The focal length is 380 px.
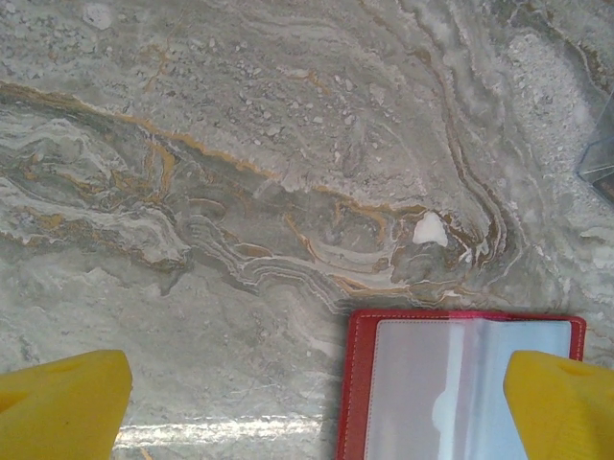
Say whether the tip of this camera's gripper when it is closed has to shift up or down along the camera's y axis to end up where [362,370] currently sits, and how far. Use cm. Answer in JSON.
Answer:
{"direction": "down", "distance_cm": 3.2}

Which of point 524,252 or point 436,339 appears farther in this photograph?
point 524,252

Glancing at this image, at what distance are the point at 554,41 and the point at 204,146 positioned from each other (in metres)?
0.212

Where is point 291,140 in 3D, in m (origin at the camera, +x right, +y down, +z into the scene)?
(-0.010, -0.042, 0.176)

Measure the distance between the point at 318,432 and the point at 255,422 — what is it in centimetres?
3.3

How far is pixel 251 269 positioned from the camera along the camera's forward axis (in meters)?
0.173

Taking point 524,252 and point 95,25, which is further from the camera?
point 524,252

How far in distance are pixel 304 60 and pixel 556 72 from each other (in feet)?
0.513

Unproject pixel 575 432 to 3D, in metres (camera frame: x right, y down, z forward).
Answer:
(0.050, 0.038, 0.070)

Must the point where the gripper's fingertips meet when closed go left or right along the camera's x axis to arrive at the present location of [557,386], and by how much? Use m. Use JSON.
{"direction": "right", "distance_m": 0.048}

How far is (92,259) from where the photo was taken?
0.503 feet

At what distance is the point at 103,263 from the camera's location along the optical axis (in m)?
0.155

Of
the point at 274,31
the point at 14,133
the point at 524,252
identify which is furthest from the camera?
the point at 524,252

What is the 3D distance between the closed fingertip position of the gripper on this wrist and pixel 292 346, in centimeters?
9.0

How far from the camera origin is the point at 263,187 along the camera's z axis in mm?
173

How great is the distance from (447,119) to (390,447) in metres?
0.173

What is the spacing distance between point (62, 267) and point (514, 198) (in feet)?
0.753

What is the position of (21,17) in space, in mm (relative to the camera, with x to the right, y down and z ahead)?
(-111, -82, 143)

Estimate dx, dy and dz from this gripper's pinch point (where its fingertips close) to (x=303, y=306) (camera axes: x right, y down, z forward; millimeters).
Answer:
(-5, 1, 88)

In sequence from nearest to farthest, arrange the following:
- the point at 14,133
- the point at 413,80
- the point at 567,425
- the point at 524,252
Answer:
the point at 567,425 → the point at 14,133 → the point at 413,80 → the point at 524,252

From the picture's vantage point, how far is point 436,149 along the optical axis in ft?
0.653

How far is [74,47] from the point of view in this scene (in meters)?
0.148

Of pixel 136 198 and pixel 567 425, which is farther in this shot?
pixel 136 198

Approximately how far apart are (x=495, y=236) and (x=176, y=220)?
17.1 centimetres

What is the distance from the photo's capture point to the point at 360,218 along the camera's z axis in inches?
7.39

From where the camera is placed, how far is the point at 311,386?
0.603 feet

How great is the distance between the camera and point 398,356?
7.13 inches
